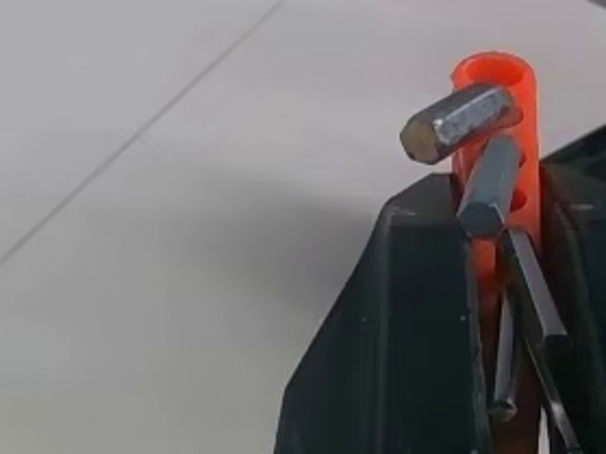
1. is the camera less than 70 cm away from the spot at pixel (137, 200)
Yes
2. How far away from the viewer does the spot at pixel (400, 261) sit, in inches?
2.9 in
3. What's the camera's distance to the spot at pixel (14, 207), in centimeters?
30.1 cm
